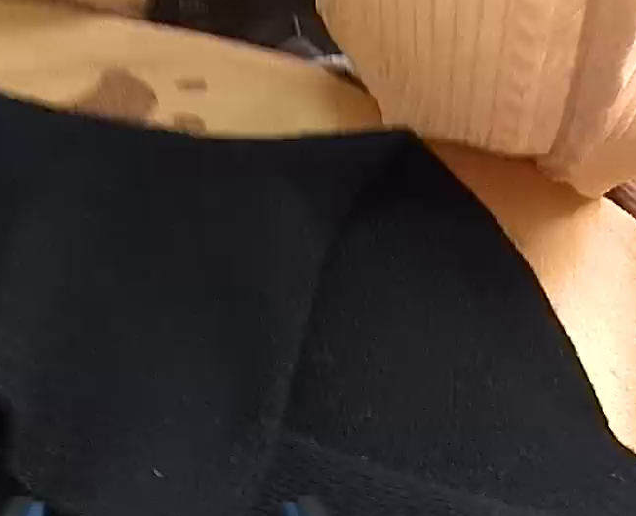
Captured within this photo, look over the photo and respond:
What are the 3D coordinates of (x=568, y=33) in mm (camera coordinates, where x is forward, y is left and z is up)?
(160, -78, 68)

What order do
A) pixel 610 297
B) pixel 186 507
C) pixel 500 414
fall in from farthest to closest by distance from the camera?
pixel 610 297 > pixel 500 414 > pixel 186 507

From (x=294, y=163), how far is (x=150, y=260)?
0.055m

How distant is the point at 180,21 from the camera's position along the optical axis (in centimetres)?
26.3

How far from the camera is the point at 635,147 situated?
0.184 meters

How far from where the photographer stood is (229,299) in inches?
5.35

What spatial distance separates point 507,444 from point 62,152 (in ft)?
0.468

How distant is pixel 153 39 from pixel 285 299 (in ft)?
0.520

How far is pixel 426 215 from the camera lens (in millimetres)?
186

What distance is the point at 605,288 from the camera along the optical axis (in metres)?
0.198

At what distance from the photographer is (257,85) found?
0.231 metres

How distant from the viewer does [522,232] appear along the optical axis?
0.675 ft

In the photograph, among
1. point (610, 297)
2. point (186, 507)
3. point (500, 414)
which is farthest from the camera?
point (610, 297)

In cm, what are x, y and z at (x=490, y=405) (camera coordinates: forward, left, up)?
(14.4, -4.5, -3.5)

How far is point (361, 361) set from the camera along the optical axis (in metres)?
0.143

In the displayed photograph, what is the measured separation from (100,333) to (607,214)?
0.200 metres

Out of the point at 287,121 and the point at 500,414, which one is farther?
the point at 287,121

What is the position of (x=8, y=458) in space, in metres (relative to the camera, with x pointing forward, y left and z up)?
(0.097, 0.058, -0.038)

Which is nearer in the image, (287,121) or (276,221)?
(276,221)

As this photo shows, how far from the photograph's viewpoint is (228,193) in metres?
0.156

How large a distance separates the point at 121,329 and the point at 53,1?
0.690 ft

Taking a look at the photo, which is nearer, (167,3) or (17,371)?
(17,371)

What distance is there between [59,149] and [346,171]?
8.4 cm
